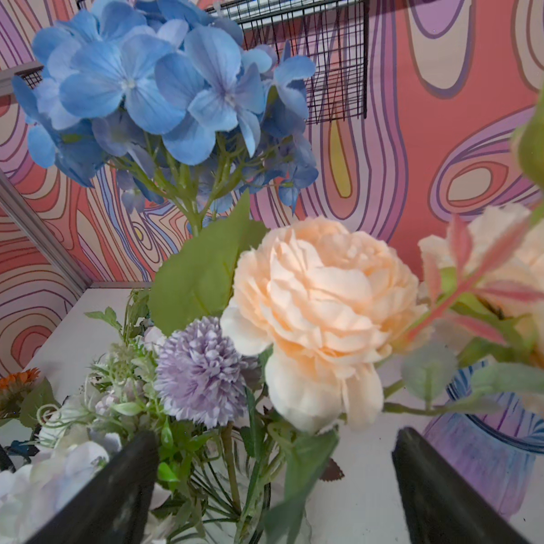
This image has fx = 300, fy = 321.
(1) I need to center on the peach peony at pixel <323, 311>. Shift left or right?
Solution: Right
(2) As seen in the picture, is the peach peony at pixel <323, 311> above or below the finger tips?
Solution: Above
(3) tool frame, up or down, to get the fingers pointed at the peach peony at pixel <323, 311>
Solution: Up
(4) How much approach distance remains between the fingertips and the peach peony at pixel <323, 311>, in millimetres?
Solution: 33 mm
